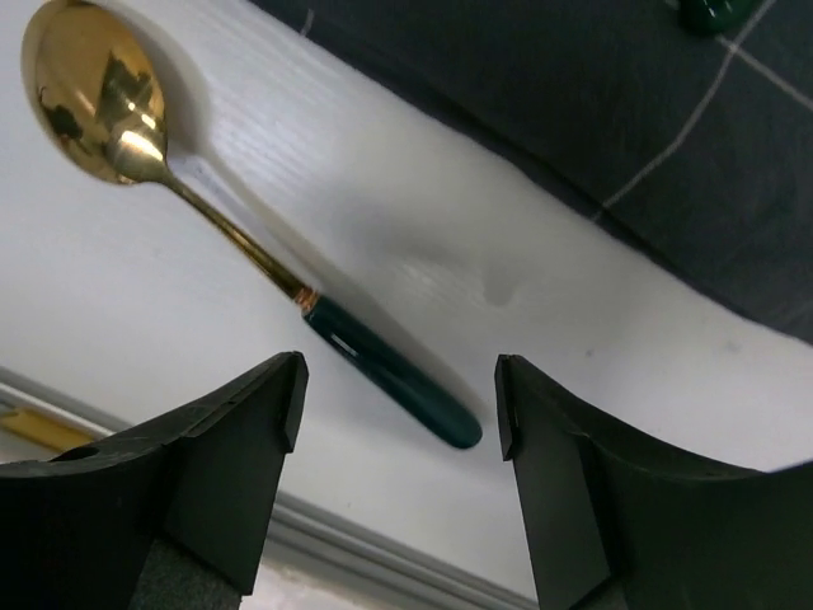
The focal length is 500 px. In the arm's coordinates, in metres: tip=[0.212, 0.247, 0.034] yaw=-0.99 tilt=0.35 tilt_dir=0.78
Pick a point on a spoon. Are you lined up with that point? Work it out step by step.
Spoon: at (92, 83)
Going straight down, the gripper lands at: (405, 323)
Error right in the picture ~ -0.080 m
Error up in the picture ~ 0.077 m
Picture right, in the arm's axes = (cos(yaw), sin(yaw)) = (cos(-0.99), sin(-0.99)) = (0.549, -0.836)
Picture up, in the arm's axes = (-sin(yaw), cos(yaw)) = (0.836, 0.549)
Move = error right * picture right + error up * picture up = -0.080 * (0.549, -0.836) + 0.077 * (0.836, 0.549) = (0.020, 0.109) m
Target = tip + move = (0.212, 0.247) + (0.020, 0.109) = (0.232, 0.356) m
Distance to move = sqrt(0.020**2 + 0.109**2) = 0.111 m
Lined up (within 0.02 m)? 0.111 >= 0.02, so no
